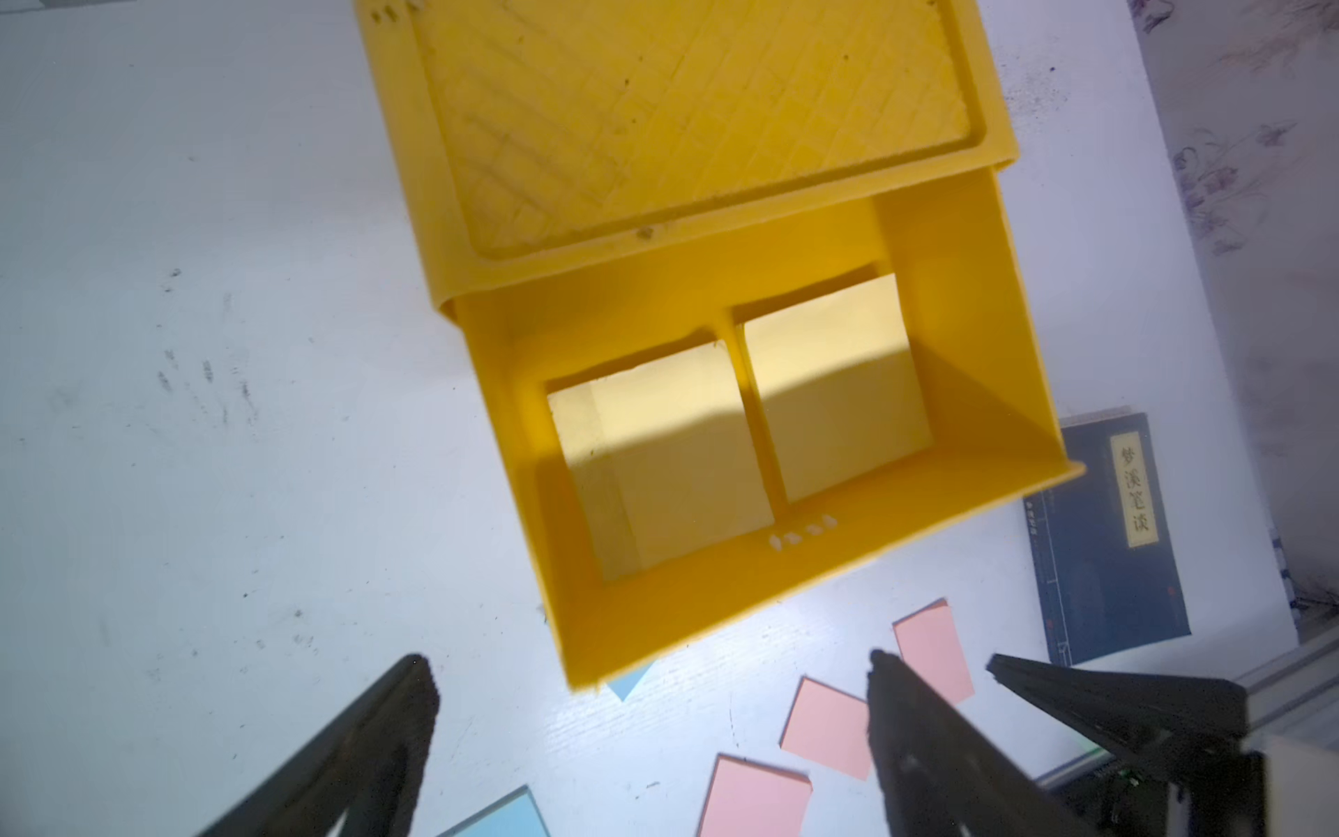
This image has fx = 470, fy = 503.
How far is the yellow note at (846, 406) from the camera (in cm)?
19.7
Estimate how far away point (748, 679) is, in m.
0.359
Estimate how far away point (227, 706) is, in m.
0.302
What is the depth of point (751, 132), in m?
0.140
